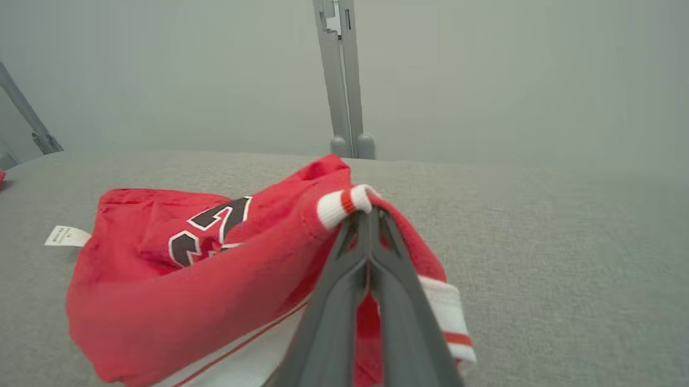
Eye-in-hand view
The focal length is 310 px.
Input: What's the camera's distance to point (289,104)? Give it in millimeters. A rough figure will do. Say it as you would aloud.
Output: seven hundred eight millimetres
Input: Say the depth of point (479,280). Give it in millimeters. A rough figure will do. Say it as you would aloud.
Output: two hundred thirty-four millimetres
Input: i need the depth for point (547,329)
Give it in millimeters. A rough figure will do. Say it as you would aloud.
Output: two hundred millimetres
Input: Give me the depth of point (85,384). Give it in millimeters. A rough figure will do. Say it as you would aloud.
Output: two hundred one millimetres
Input: Could you check if point (490,20) is closer to the camera than 200 millimetres?
Output: no
Input: Which one is less deep in the scene, point (493,187) or point (99,137)?
Output: point (493,187)
